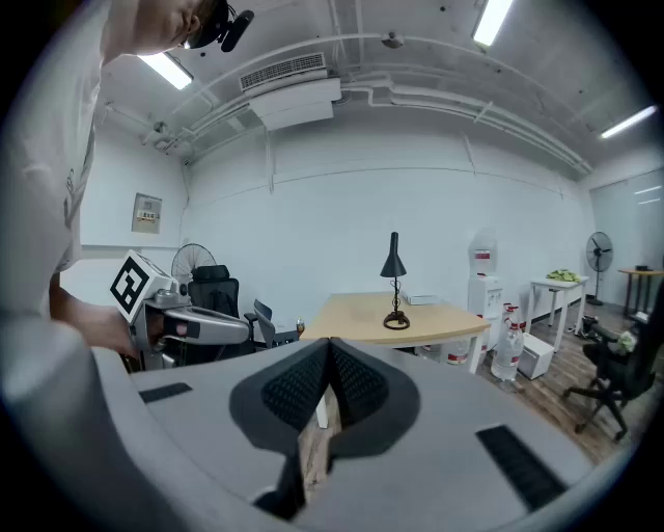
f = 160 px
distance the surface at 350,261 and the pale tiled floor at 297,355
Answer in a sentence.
I don't see the pale tiled floor anywhere in the frame.

Roughly how far is the lamp at 393,266 from the surface at 305,249 in the actual scene? Tell me briefly.
1.17 meters

